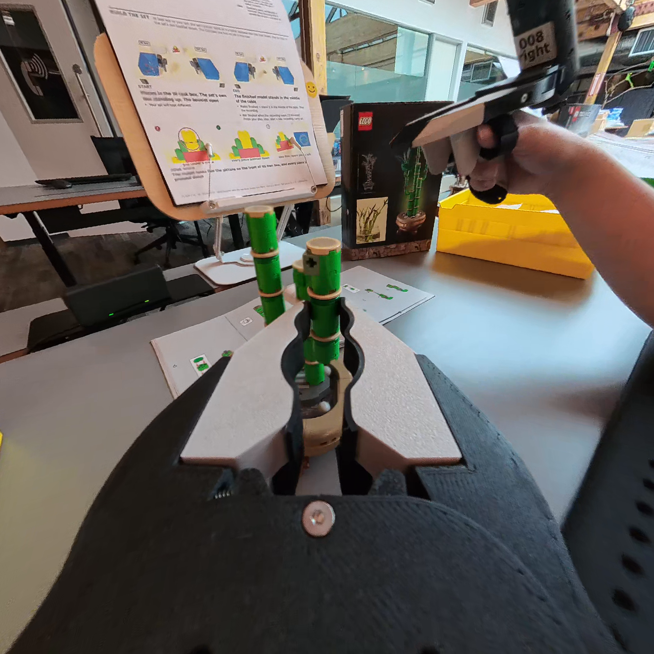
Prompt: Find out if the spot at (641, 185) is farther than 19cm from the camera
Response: yes

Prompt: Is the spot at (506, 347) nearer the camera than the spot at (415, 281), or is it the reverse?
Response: spot at (506, 347)

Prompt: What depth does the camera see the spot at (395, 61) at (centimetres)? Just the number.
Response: 468.4

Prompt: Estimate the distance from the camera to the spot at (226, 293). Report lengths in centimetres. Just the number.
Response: 47.9

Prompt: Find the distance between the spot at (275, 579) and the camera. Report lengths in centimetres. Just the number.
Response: 4.3

